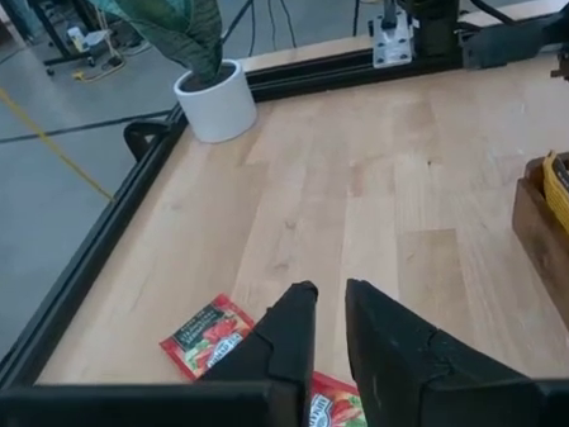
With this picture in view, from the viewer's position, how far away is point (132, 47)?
4.195 metres

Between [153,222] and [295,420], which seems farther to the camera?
[153,222]

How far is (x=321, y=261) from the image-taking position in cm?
35.5

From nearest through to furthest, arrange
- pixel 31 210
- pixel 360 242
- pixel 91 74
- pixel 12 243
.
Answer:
pixel 360 242
pixel 12 243
pixel 31 210
pixel 91 74

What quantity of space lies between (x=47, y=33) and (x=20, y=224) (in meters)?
2.875

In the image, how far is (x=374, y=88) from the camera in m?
0.549

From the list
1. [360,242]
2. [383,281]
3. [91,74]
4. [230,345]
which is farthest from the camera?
[91,74]

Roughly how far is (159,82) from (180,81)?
303.9 centimetres

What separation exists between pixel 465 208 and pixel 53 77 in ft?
15.710

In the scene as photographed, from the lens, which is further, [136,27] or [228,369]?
[136,27]

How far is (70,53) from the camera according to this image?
4.162 meters

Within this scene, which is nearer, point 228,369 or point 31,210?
point 228,369

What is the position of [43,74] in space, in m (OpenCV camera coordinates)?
(-2.563, -1.482, 4.364)

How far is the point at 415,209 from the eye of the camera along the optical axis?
0.370 metres

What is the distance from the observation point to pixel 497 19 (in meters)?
0.576

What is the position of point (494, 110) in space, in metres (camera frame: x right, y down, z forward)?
(0.230, -0.112, 0.445)

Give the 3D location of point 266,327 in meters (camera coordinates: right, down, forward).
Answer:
(-0.003, 0.021, 0.076)

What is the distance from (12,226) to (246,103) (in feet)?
7.491

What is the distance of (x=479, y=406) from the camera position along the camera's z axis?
45mm

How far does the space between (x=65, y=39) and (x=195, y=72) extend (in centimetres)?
457.9

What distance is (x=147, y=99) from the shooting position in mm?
3119

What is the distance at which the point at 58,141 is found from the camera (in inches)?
117.58

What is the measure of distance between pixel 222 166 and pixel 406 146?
21.8cm
